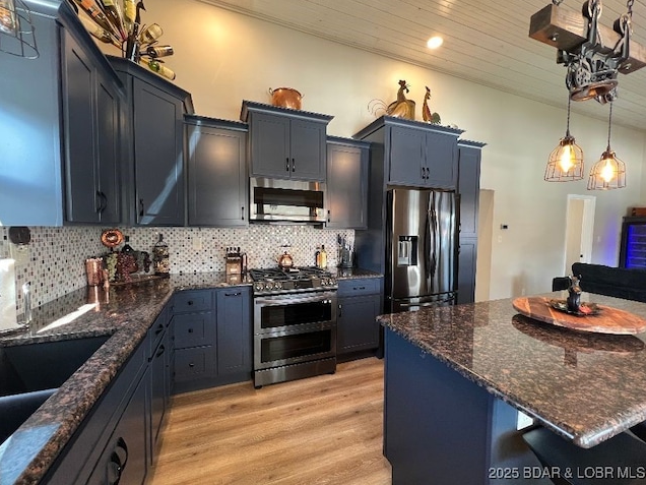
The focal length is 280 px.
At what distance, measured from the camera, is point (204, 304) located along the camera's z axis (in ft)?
7.85

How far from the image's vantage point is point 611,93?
147 cm

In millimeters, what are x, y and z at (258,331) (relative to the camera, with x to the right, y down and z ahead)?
(-585, 809, 2509)

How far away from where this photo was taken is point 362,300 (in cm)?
298

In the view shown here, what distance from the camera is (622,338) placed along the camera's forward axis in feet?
4.18

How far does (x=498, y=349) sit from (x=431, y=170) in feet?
8.62

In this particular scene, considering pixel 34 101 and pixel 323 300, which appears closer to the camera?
pixel 34 101

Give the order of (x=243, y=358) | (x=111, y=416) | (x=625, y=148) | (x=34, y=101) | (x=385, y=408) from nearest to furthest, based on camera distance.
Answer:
(x=111, y=416) → (x=34, y=101) → (x=385, y=408) → (x=243, y=358) → (x=625, y=148)

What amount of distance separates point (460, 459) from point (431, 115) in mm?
3732

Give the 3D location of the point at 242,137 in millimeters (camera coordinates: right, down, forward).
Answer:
(-804, -1041, 2752)

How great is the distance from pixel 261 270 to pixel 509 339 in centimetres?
233

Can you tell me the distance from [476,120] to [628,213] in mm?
5009

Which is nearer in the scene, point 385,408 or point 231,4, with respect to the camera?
point 385,408

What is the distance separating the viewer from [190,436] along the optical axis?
76.1 inches

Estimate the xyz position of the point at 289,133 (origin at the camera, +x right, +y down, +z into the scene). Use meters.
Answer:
(-0.34, -1.11, 2.82)

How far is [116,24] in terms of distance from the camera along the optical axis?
201 centimetres

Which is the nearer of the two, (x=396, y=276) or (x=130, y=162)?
(x=130, y=162)

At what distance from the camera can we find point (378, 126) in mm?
3138

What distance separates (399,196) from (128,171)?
2.48 metres

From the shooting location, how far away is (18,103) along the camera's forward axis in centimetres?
116

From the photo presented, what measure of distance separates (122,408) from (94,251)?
1.79m

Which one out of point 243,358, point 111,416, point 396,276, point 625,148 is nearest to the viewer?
point 111,416

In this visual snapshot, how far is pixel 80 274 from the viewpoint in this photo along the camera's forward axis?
2.08 meters
